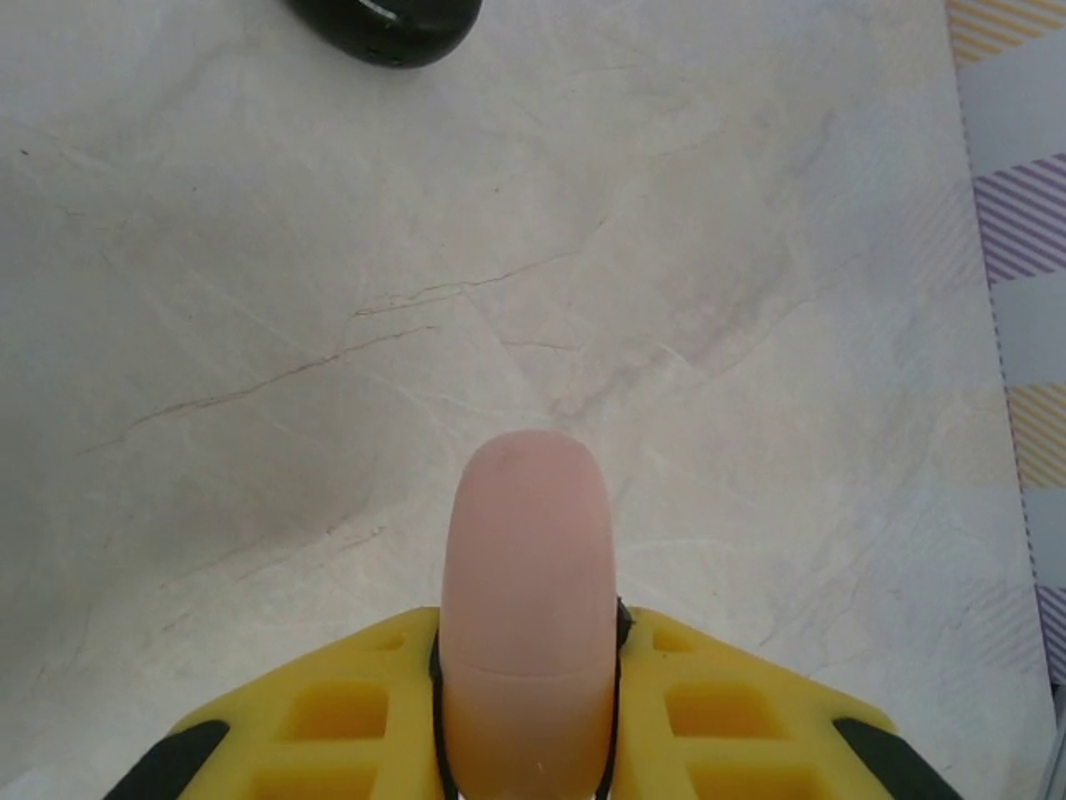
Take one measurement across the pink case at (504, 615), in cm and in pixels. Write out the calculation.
Real span ≈ 2.0 cm
Endpoints: (440, 615), (617, 615)
Span in the image = 617 − 440 = 177 px
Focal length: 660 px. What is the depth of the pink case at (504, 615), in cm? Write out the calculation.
Depth = focal length × real span ÷ span in the image = 660 × 2.0 ÷ 177 = 7.5 cm
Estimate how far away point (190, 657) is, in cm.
11.1
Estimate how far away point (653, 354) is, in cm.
20.3
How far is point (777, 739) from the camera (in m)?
0.062
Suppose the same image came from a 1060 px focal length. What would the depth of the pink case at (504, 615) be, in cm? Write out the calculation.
Depth = focal length × real span ÷ span in the image = 1060 × 2.0 ÷ 177 = 12.0 cm
